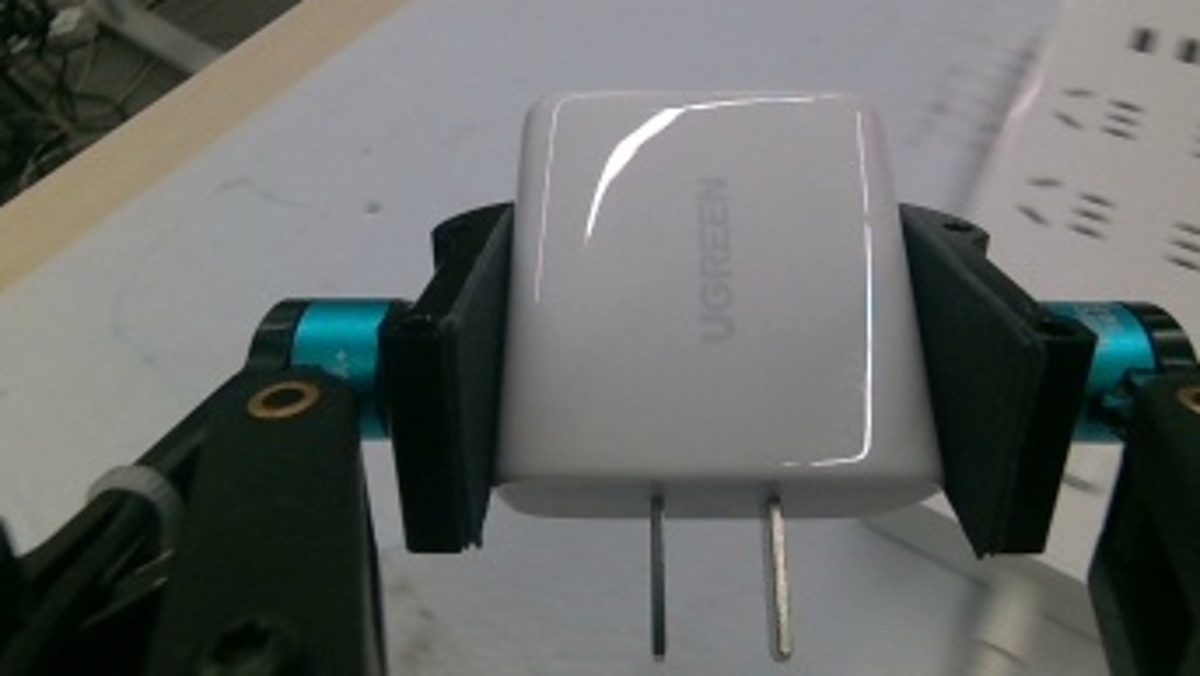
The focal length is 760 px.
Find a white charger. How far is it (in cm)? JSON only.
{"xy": [711, 397], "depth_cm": 9.0}
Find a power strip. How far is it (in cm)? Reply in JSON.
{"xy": [1156, 197], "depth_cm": 21.8}
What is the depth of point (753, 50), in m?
0.320
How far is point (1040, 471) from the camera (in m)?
0.075
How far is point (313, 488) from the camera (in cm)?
6.1
